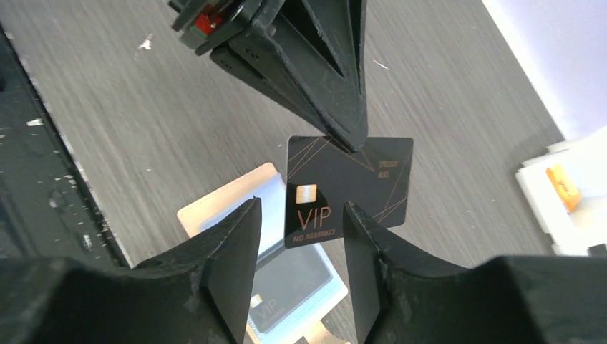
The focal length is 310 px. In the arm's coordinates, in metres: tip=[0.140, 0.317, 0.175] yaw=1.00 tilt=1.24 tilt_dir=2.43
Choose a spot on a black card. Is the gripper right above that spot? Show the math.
Black card: pixel (333, 177)
Spot straight below the gripper: (298, 208)
Gap right in the picture ≈ 0.015 m
Gap up in the picture ≈ 0.014 m
Picture right, in the arm's axes = (cos(yaw), sin(yaw)) = (cos(1.00), sin(1.00)) = (0.540, 0.841)
Picture up, in the arm's axes = (-sin(yaw), cos(yaw)) = (-0.841, 0.540)
Move = gap right · picture right + gap up · picture up = 0.015 · (0.540, 0.841) + 0.014 · (-0.841, 0.540) = (-0.004, 0.020) m
New position = tip + move = (0.140, 0.317) + (-0.004, 0.020) = (0.136, 0.337) m
Length of the move = √((-0.004)² + 0.020²) = 0.02040 m
Lined up (within 0.02 m)? 0.02040 ≥ 0.02, so no
